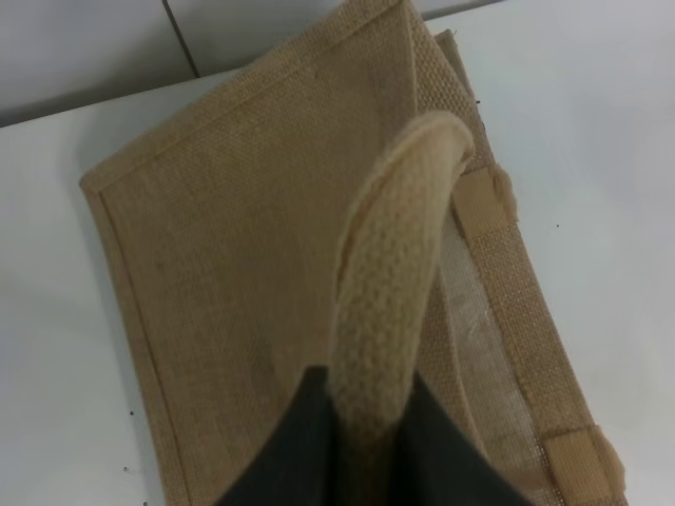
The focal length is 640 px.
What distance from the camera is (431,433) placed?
0.309ft

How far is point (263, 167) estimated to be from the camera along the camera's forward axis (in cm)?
38.9

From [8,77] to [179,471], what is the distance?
0.30 meters

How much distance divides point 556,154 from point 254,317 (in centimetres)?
24.6

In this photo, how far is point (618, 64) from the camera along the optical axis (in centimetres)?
47.1

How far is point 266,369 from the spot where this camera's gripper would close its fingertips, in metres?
0.27

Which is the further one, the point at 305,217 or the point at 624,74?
the point at 624,74

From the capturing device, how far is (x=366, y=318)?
3.58 inches

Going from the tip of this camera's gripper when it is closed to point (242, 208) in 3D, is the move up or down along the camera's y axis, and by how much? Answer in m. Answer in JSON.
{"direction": "up", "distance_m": 0.060}

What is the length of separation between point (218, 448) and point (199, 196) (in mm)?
158

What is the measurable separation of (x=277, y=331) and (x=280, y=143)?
0.372ft

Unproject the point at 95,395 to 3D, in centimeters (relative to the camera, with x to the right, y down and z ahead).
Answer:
(-16.7, 9.3, 43.4)

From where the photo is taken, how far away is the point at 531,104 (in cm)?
46.6

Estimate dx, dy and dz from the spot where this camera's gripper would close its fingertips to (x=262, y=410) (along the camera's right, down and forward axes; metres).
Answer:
(-0.053, 0.063, 0.265)

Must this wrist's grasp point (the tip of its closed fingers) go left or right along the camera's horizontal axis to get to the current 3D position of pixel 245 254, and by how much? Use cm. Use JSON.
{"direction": "left", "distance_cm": 6.4}

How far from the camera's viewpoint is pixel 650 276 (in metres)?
0.46

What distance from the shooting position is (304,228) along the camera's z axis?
379mm

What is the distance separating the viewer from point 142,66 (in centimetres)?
47.8

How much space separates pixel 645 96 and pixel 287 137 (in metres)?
0.27

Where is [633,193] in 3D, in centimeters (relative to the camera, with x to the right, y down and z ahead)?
(20.7, -4.5, 46.1)

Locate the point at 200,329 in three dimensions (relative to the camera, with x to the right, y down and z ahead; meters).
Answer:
(-0.090, 0.046, 0.405)

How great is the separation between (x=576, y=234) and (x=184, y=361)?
283 mm

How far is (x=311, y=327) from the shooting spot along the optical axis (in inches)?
14.91

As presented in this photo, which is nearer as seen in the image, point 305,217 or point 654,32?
point 305,217
